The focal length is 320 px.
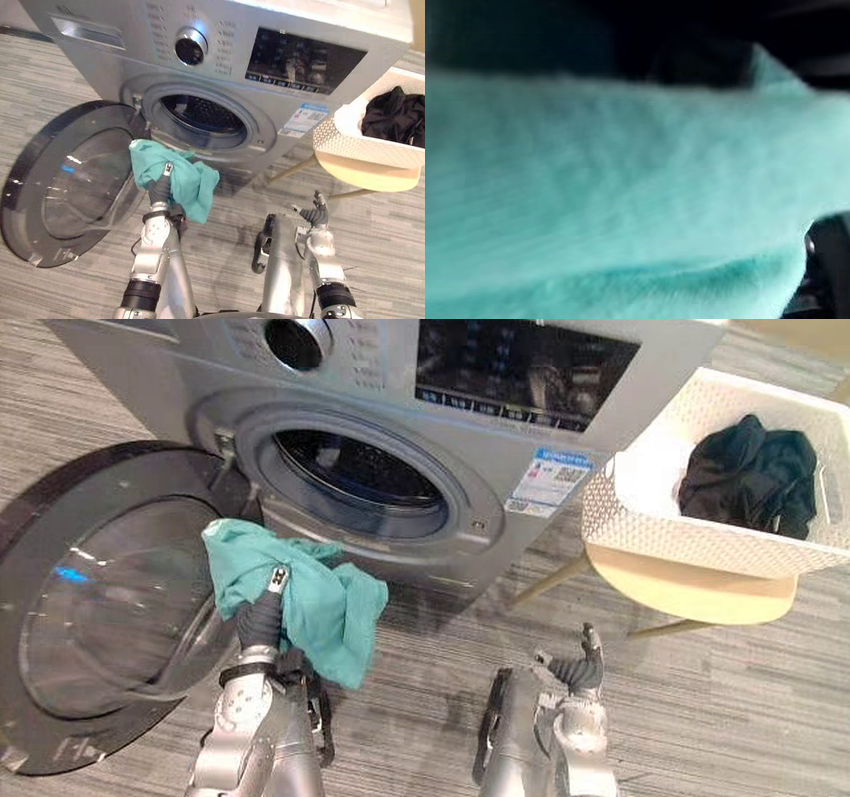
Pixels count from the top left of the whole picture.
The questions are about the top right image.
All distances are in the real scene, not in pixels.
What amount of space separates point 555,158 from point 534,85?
1.1 cm

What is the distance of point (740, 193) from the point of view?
0.193 ft

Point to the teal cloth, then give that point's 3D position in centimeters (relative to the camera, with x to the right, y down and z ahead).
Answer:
(542, 216), at (-1.3, 0.8, 4.5)

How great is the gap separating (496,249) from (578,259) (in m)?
0.011

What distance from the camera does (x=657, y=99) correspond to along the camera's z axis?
0.161 ft

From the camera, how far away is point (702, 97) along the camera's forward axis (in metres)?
0.051

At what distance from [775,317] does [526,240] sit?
2.27 inches

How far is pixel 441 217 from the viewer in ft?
0.139

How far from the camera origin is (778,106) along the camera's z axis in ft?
0.196

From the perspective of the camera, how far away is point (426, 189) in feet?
0.137

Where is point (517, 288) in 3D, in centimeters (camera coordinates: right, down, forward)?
(-1.8, 1.9, 4.9)

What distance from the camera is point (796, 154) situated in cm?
5.3

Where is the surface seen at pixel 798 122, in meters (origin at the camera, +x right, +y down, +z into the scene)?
(0.030, -0.007, 0.056)

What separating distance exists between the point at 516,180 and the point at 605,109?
0.016m

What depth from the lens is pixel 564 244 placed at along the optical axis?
0.047 m
